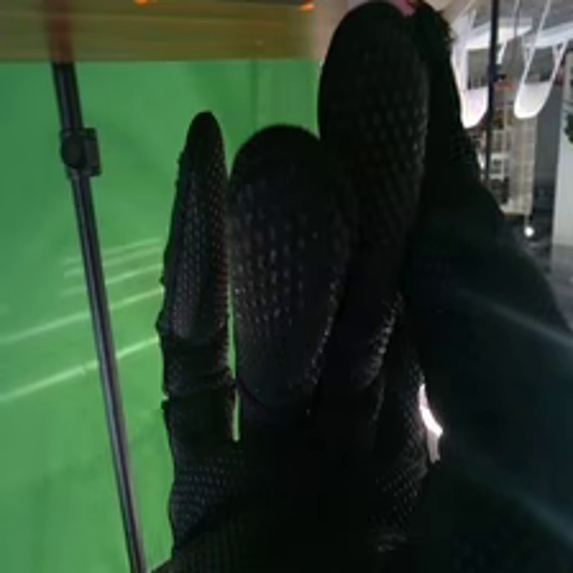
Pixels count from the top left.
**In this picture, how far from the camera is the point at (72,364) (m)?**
Estimated at 1.046 m.

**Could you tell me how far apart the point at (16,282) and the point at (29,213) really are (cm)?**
The distance is about 13.7 cm.

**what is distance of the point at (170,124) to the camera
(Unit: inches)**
41.5 in from the camera.

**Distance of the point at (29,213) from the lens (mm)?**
I'd estimate 944 mm.

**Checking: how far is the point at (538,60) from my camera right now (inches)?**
I'd say 87.8 in.

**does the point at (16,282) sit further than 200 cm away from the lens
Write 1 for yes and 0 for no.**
0

